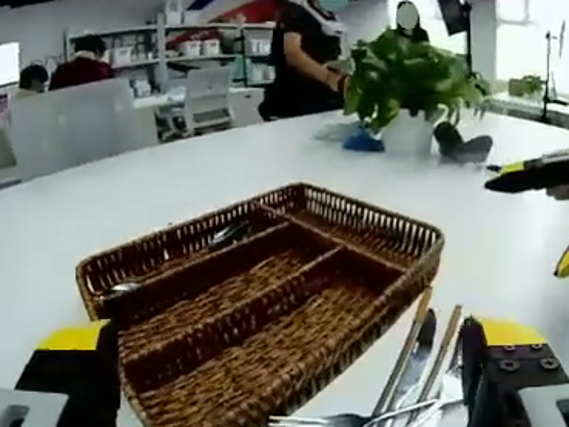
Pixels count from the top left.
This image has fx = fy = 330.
Compared with the potted plant at (410, 85), is the wicker tray at (264, 316) closer to the camera? Yes or no? Answer: Yes
Tell me how far into the scene the white table at (48, 239) sits, measured from the camera. Answer: Roughly 17.6 inches.
Pick the farther one: point (400, 309) or point (34, 195). Answer: It would be point (34, 195).
